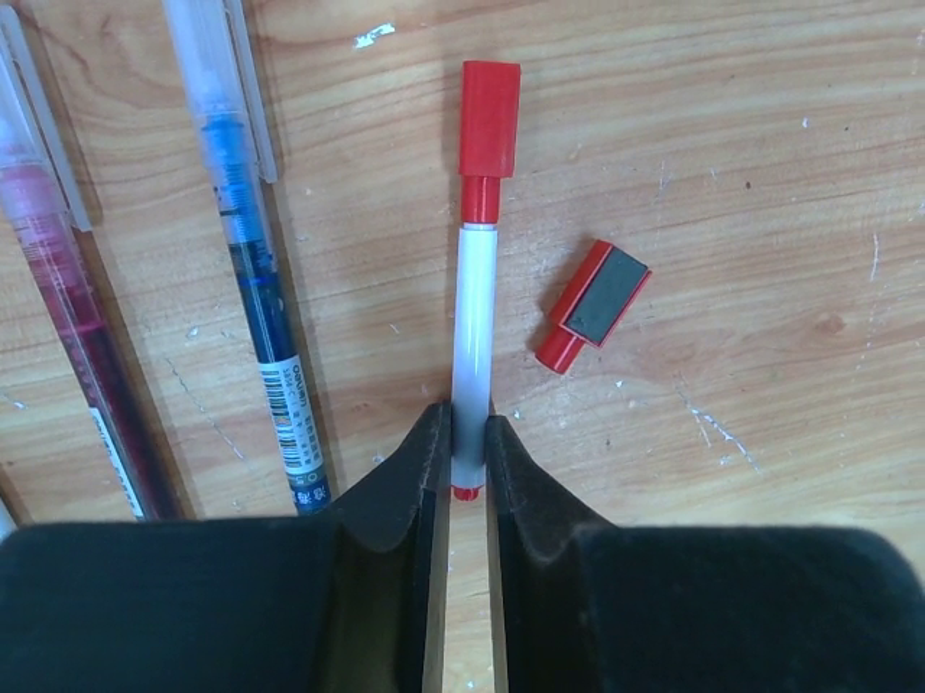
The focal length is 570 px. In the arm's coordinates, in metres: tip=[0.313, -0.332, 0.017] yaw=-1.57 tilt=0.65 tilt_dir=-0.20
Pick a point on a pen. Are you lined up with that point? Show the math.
Pen: at (207, 28)
Where the gripper would land if lowered vertically: (466, 417)
Offset right in the image ≈ -0.056 m
Offset up in the image ≈ 0.089 m
Image right, in the arm's axes = (cos(yaw), sin(yaw)) = (cos(-1.57), sin(-1.57)) = (0.001, -1.000)
Image up, in the arm's axes = (-sin(yaw), cos(yaw)) = (1.000, 0.001)
Move = offset right × image right + offset up × image up = -0.056 × (0.001, -1.000) + 0.089 × (1.000, 0.001) = (0.089, 0.056) m
Target = tip + move = (0.313, -0.332) + (0.089, 0.056) = (0.402, -0.276) m
Distance to move = √(0.089² + 0.056²) = 0.105 m
Lined up (within 0.02 m)? 0.105 ≥ 0.02, so no
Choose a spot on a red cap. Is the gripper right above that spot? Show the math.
Red cap: at (489, 83)
Where the gripper would land if lowered vertically: (466, 417)
Offset right in the image ≈ 0.001 m
Offset up in the image ≈ 0.080 m
Image right, in the arm's axes = (cos(yaw), sin(yaw)) = (cos(-1.57), sin(-1.57)) = (0.001, -1.000)
Image up, in the arm's axes = (-sin(yaw), cos(yaw)) = (1.000, 0.001)
Move = offset right × image right + offset up × image up = 0.001 × (0.001, -1.000) + 0.080 × (1.000, 0.001) = (0.080, -0.001) m
Target = tip + move = (0.313, -0.332) + (0.080, -0.001) = (0.393, -0.333) m
Distance to move = √(0.080² + (-0.001)²) = 0.080 m
Lined up (within 0.02 m)? 0.080 ≥ 0.02, so no
